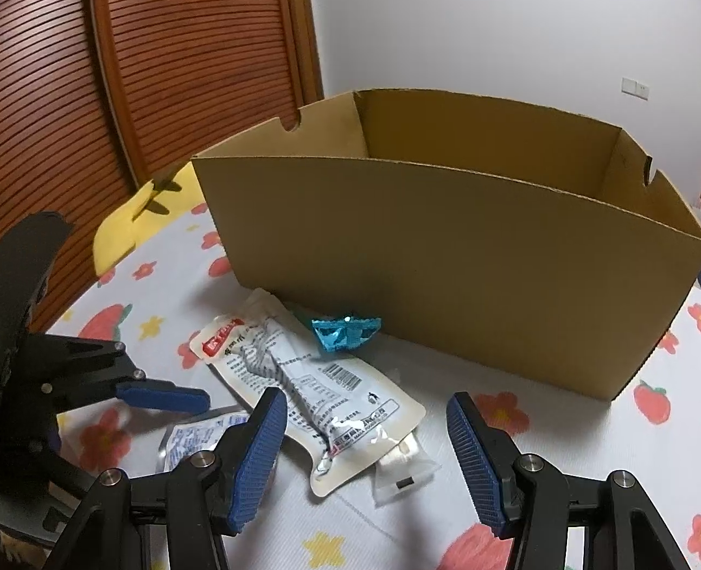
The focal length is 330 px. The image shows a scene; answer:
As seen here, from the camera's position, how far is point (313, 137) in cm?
30.5

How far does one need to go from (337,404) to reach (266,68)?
1140 millimetres

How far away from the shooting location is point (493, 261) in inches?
5.52

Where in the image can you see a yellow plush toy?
(132,221)

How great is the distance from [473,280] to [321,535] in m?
0.144

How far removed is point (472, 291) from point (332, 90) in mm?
2284

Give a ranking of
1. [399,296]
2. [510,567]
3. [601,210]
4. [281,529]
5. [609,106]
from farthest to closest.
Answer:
[609,106], [399,296], [281,529], [601,210], [510,567]

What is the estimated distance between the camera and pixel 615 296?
114mm

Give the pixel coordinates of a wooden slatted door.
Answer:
(104,85)

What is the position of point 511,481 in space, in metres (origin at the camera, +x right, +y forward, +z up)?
(0.037, 0.061, -0.045)

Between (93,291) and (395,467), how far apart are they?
1.283 feet

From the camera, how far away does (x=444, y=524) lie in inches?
4.81

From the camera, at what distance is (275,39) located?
91.2cm

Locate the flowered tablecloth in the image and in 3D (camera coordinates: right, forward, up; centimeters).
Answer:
(354, 552), at (0.0, 11.8, -12.2)

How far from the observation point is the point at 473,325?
0.173 metres

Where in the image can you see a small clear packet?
[403,465]

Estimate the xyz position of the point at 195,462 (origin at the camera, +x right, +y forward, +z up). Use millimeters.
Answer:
(-43, 74, -47)

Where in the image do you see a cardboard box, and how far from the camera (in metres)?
(457,242), 0.144 metres

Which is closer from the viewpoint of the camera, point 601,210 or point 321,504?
point 601,210

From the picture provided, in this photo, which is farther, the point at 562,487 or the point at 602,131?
the point at 602,131

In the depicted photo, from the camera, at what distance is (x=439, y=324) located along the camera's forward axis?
186 mm

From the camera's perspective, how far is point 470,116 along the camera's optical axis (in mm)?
299

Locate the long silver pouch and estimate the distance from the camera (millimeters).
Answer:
[311, 389], 171 millimeters
